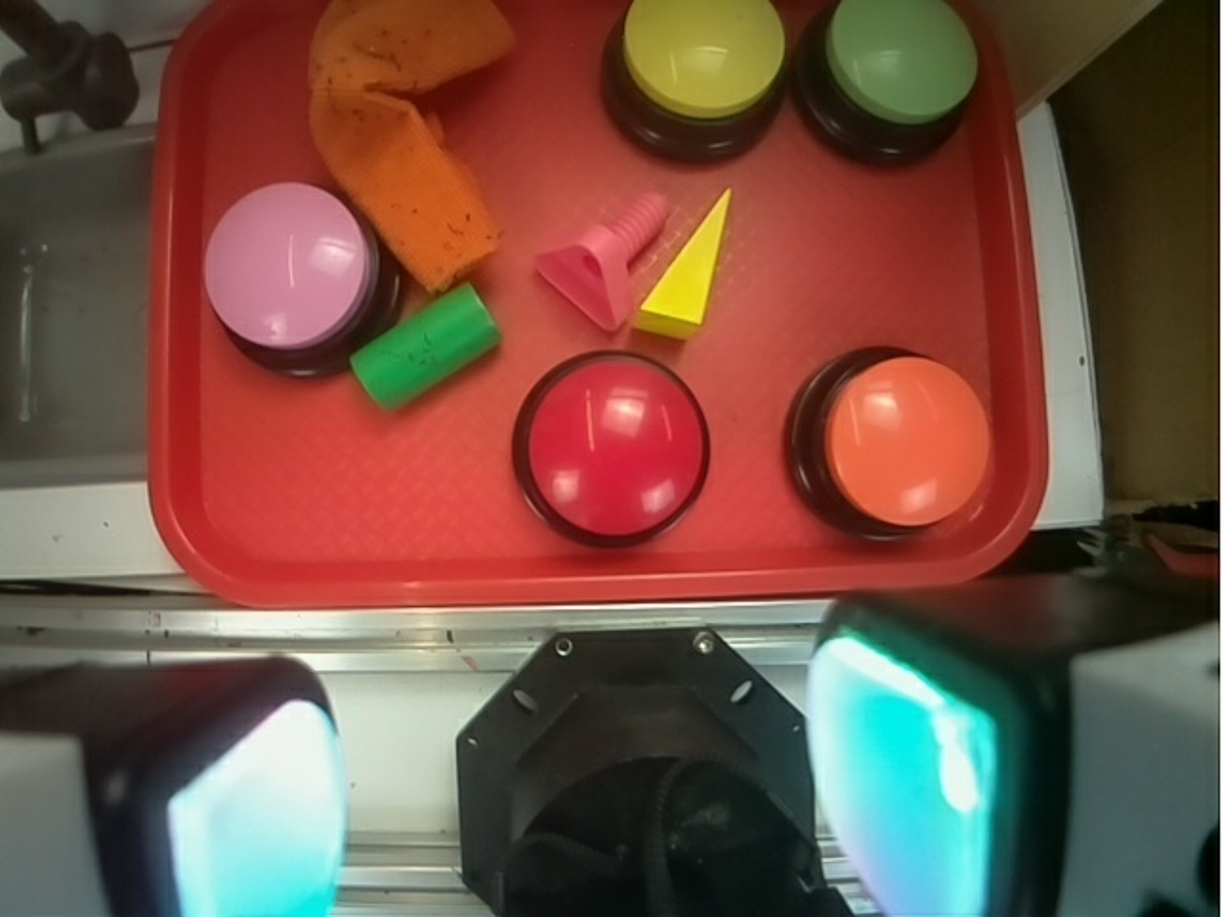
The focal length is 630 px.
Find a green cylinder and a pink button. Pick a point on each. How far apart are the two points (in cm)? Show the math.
Green cylinder: pixel (424, 346), depth: about 26.6 cm
Pink button: pixel (291, 272), depth: about 25.8 cm
Difference across the image: about 6.3 cm
Depth difference = 26.6 - 25.8 = 0.8 cm
Total distance = sqrt(difference across the image^2 + depth difference^2) = sqrt(6.3^2 + 0.8^2) = 6.4 cm
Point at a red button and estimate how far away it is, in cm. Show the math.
Pixel: (611, 446)
Opposite edges: (512, 449), (709, 449)
Span in pixels = 709 - 512 = 197 px
Actual span: about 8.5 cm
Depth = focal length * actual span / span in pixels = 630 * 8.5 / 197 = 27.2 cm
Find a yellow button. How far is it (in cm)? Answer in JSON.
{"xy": [703, 67], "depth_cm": 26.4}
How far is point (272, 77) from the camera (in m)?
0.291
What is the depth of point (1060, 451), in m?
0.297
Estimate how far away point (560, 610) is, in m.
0.283
